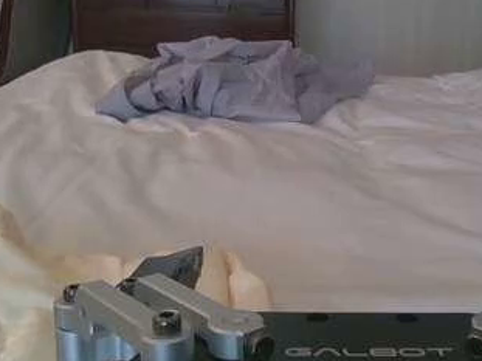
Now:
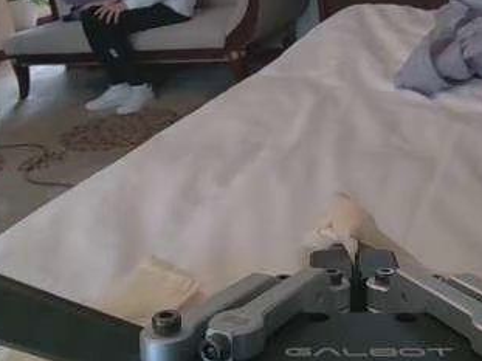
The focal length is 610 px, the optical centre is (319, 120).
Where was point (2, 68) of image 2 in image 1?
out of view
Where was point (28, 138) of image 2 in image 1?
out of view
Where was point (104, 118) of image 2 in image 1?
out of view
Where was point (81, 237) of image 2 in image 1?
out of view
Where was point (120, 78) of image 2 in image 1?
out of view
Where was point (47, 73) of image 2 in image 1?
out of view
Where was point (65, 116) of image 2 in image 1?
out of view
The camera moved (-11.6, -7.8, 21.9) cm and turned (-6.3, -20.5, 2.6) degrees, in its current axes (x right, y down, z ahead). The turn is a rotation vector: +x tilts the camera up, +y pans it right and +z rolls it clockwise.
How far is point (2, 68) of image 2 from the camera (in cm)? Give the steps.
Match in image 1: out of view, so can't triangulate
Depth by eye ≈ 455.1 cm
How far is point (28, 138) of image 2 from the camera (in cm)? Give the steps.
Match in image 1: out of view, so can't triangulate
Depth by eye ≈ 290.6 cm
